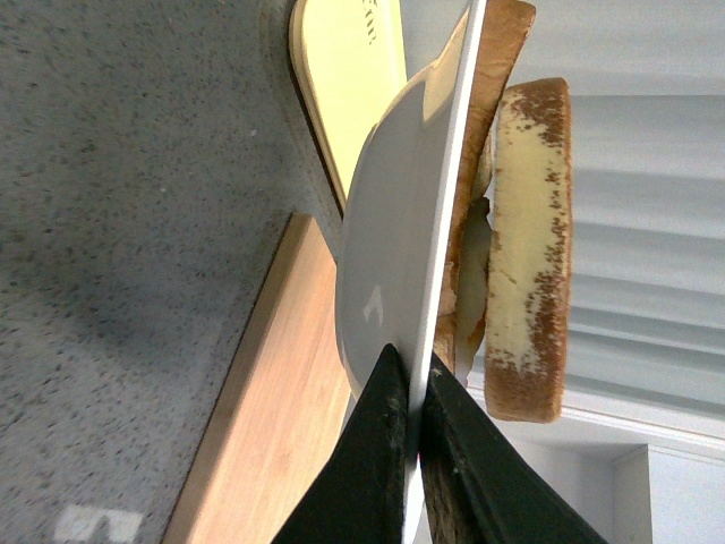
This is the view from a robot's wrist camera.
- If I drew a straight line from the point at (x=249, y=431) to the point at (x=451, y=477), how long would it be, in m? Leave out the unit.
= 0.222
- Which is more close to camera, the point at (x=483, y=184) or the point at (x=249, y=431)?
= point at (x=483, y=184)
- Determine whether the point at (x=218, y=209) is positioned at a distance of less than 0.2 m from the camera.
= no
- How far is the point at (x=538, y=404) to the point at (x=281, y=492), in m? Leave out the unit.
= 0.276
